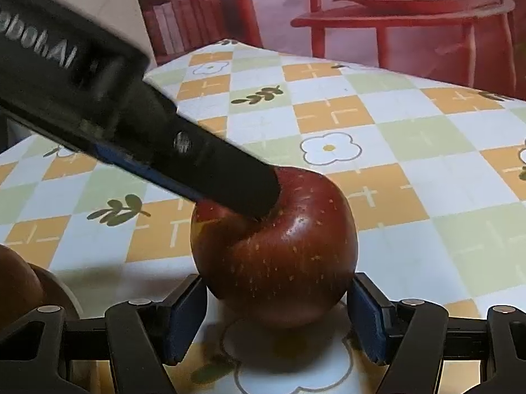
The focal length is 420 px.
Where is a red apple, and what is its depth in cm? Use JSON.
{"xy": [274, 248], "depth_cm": 12.0}
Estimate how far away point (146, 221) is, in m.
0.245
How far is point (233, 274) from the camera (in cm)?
12.2
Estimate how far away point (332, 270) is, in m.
0.123
